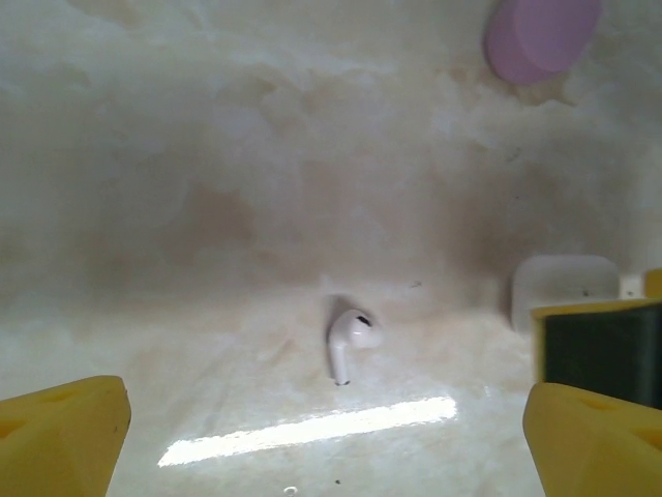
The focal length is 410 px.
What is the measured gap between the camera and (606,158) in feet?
0.739

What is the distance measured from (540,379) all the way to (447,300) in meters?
0.056

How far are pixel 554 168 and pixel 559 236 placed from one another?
3.6 cm

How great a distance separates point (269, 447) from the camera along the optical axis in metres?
0.169

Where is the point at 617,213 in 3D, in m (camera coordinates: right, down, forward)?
(0.166, -0.022, 0.228)

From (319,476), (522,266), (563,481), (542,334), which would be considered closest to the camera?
(563,481)

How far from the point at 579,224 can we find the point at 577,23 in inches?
3.90

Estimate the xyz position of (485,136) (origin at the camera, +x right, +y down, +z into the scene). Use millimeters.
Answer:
(80, -57, 200)

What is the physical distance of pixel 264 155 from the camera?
0.167 m

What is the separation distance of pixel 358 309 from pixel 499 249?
0.081 m

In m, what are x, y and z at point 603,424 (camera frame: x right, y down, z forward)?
(0.048, 0.030, 0.070)

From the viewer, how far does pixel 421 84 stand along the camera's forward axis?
0.189 m

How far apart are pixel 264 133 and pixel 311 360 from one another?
9.8cm

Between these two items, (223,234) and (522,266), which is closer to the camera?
(223,234)

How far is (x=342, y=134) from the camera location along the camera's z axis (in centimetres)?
17.8

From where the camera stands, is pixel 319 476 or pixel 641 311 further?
pixel 319 476

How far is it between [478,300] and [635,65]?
0.169 meters

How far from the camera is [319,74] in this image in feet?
0.571

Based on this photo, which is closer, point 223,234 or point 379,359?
point 223,234

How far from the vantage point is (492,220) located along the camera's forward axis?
0.202 metres

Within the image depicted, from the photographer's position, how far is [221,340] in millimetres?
163

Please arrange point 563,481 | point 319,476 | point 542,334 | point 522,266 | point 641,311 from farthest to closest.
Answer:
point 522,266, point 319,476, point 542,334, point 641,311, point 563,481

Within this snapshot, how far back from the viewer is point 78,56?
146 millimetres
